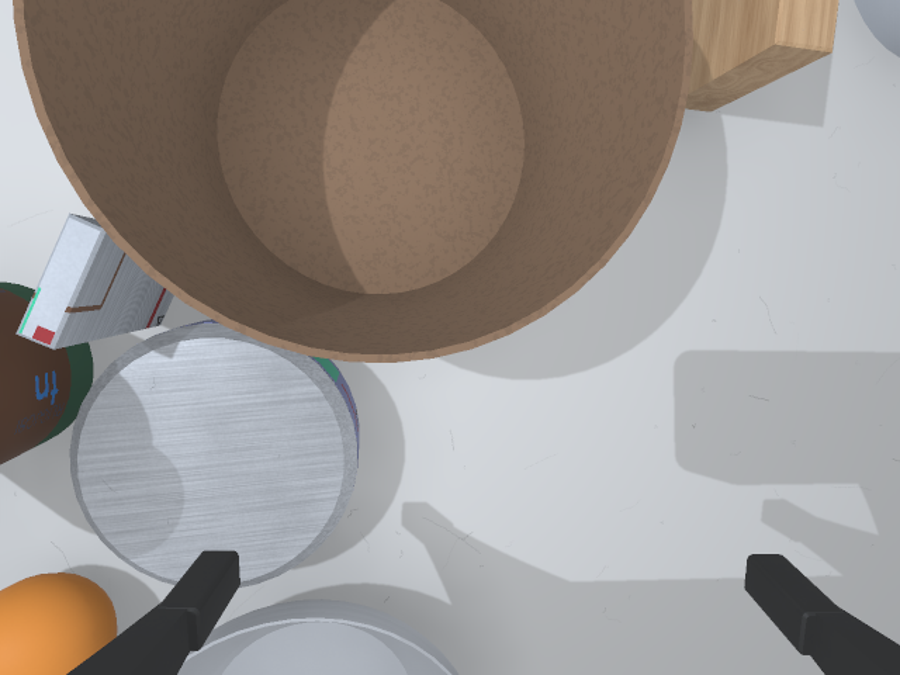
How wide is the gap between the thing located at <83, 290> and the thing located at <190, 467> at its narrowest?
About 4 millimeters
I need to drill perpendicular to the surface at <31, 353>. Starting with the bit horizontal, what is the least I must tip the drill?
About 0°
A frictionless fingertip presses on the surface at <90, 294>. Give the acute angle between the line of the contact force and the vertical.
About 90°
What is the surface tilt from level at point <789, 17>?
About 1°
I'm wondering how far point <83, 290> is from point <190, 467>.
About 63 millimeters
